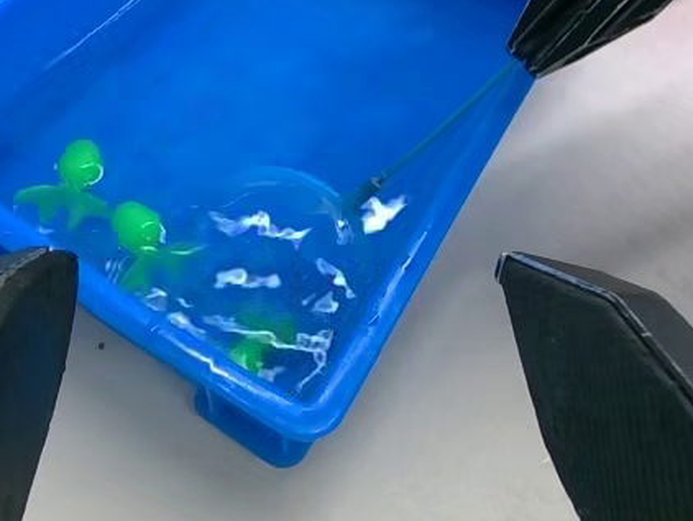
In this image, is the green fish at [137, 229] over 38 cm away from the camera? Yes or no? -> no
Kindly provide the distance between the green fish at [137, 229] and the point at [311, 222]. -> approx. 6.8 cm
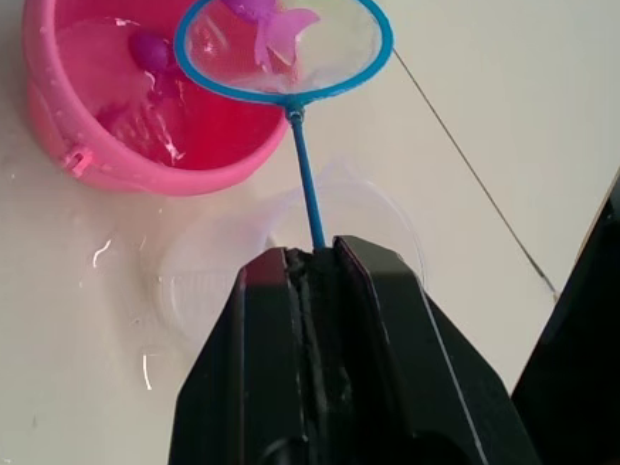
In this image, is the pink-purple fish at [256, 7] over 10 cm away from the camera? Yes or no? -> yes
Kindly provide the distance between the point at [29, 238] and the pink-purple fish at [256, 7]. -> approx. 14.8 cm
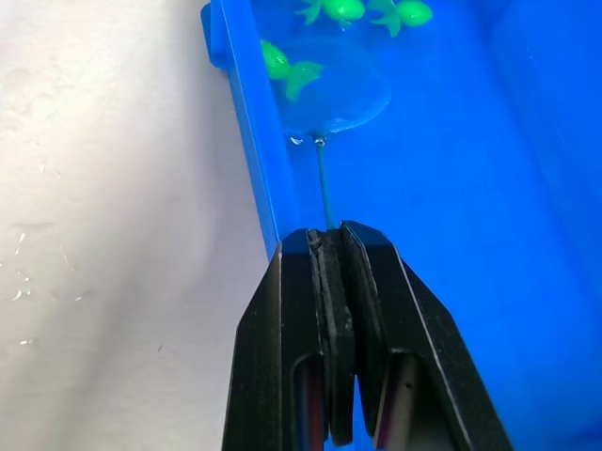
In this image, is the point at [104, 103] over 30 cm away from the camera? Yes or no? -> no
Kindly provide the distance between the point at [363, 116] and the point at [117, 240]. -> approx. 13.5 cm
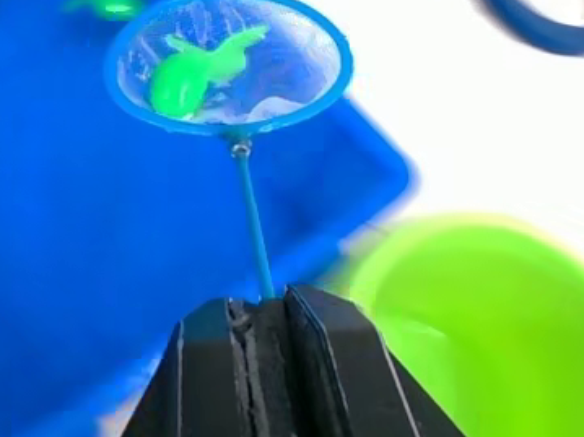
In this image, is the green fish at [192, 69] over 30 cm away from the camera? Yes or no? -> no
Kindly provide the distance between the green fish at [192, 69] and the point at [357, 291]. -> approx. 9.1 cm
